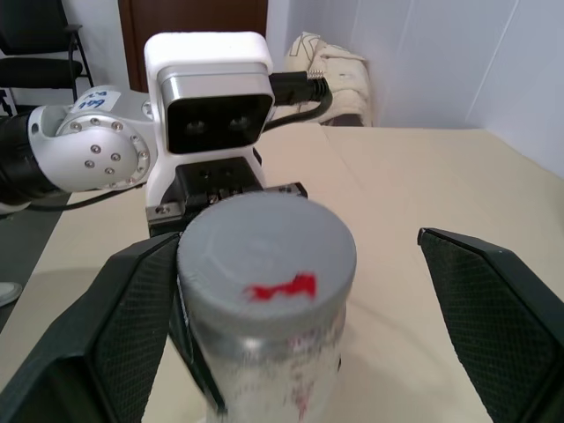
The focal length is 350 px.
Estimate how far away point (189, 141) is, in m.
0.148
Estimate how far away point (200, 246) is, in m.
0.094
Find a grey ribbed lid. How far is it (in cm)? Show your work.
Position in the image: (256, 253)
Edges: (177, 260), (354, 269)
Span in the image = sqrt((354 - 177)**2 + (269 - 260)**2) = 177 px
Actual span ~ 4.6 cm
Depth = focal length * actual span / span in the image = 350 * 4.6 / 177 = 9.1 cm
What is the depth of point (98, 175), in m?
0.220
